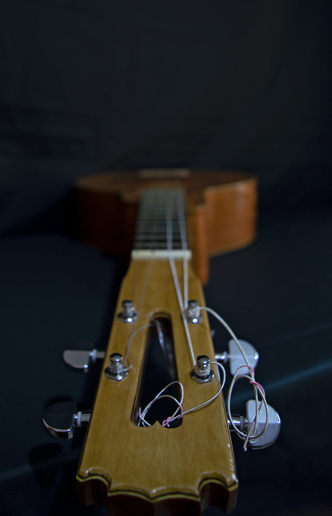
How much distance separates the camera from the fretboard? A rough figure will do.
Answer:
44 cm
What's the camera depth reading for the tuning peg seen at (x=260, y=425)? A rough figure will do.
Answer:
23 cm
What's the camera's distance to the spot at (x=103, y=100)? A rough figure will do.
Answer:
65 cm
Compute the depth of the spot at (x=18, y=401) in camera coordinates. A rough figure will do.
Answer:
30 cm
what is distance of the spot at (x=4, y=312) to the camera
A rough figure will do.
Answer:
40 cm
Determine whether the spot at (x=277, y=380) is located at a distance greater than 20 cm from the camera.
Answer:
Yes
